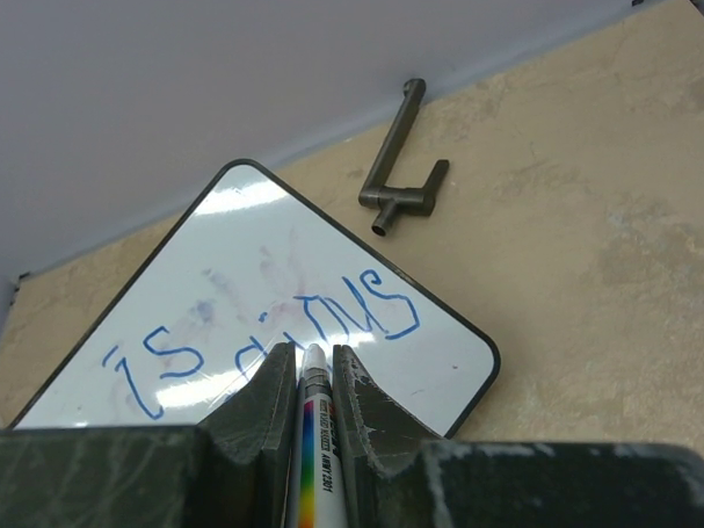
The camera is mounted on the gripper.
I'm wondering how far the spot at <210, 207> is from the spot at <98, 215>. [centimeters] 49.4 centimeters
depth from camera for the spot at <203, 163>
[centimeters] 75.6 centimeters
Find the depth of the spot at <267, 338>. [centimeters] 42.4 centimeters
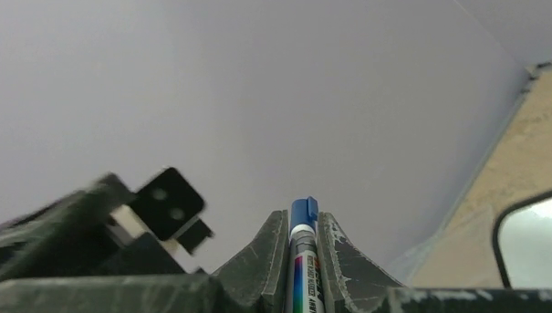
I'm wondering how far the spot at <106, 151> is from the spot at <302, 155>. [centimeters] 28.8 centimeters
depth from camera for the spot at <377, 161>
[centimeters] 65.5 centimeters
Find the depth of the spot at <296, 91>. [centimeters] 63.0 centimeters
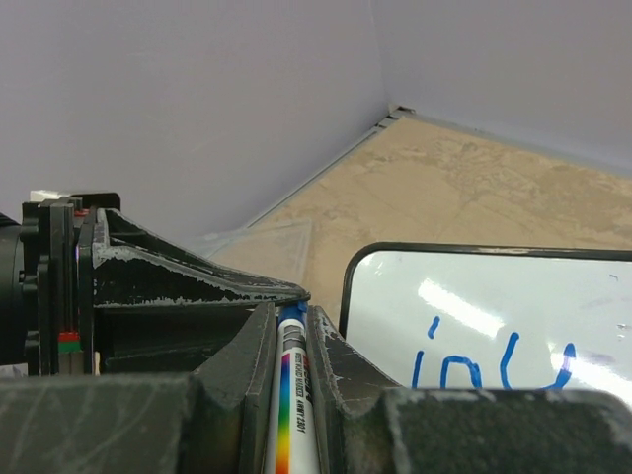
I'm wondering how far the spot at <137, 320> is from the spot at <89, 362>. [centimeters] 2.1 centimeters
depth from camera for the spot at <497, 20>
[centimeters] 54.5 centimeters
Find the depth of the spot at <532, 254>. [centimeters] 24.6 centimeters
